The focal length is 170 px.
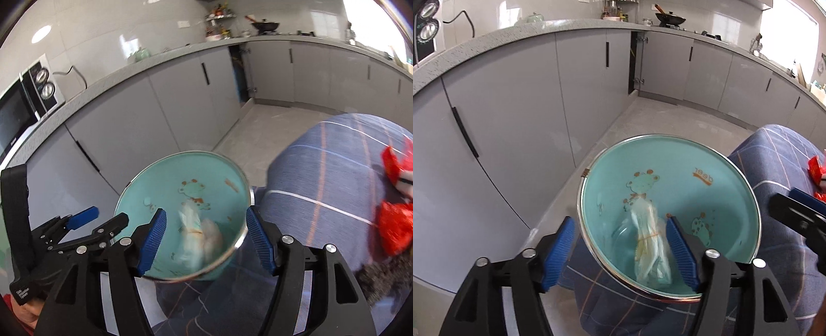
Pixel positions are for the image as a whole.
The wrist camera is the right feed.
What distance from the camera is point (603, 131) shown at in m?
1.157

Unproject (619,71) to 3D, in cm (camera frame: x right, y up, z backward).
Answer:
(0.2, 64.4, -104.0)

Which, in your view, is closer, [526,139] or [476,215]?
[476,215]

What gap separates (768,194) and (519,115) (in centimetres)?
60.1

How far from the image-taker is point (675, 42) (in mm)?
1215

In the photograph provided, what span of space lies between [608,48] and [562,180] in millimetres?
737

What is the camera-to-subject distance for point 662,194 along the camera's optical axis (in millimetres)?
324

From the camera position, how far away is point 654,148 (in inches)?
10.50

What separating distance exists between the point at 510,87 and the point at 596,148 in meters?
0.776

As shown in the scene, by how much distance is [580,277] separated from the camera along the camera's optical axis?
30.6 cm

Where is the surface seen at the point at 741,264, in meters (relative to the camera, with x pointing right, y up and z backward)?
(0.063, -0.048, -0.062)

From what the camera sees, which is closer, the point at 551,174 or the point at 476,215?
the point at 476,215

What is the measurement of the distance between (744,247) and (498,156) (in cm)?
57.4

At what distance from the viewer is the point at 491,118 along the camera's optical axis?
1.143 feet

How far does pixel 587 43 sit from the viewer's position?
1.992 ft

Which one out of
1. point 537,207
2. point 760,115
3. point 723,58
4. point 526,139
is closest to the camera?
point 526,139

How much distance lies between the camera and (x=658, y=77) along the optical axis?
1533 mm
